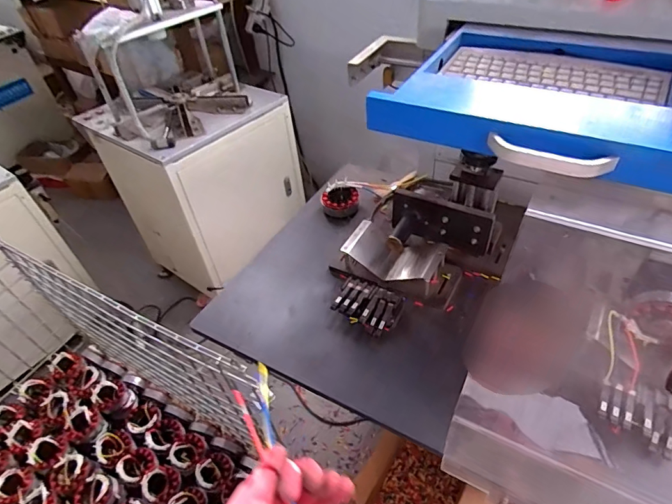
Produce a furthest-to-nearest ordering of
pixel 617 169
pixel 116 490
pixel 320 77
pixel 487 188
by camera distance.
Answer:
1. pixel 320 77
2. pixel 116 490
3. pixel 487 188
4. pixel 617 169

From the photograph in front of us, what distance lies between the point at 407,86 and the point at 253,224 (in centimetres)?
120.7

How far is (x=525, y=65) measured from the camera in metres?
0.643

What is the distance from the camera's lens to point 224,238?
1.625 m

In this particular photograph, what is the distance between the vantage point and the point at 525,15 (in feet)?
2.249

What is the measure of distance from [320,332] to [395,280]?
16.6 centimetres

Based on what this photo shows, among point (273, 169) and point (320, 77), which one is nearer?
point (273, 169)

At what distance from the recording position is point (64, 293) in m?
0.974

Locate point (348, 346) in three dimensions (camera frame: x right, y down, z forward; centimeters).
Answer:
(2.2, 16.4, 73.6)

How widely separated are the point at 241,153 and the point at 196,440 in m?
0.934

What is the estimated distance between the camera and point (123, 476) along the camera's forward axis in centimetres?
102.5

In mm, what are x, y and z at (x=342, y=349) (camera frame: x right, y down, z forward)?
(12, 169, 733)

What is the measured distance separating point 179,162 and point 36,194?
0.564 meters

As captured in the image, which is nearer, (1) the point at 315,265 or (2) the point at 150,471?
(1) the point at 315,265

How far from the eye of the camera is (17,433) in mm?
1091

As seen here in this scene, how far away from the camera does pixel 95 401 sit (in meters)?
1.126

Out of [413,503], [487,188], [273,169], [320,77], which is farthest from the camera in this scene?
[320,77]

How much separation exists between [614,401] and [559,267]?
275 millimetres

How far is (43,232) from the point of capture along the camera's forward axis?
155.6 centimetres

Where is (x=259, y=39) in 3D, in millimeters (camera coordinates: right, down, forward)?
(-328, -911, 1926)

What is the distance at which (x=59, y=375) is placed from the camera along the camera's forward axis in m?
1.190

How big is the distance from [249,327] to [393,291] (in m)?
0.269

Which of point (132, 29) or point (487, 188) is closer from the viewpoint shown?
point (487, 188)
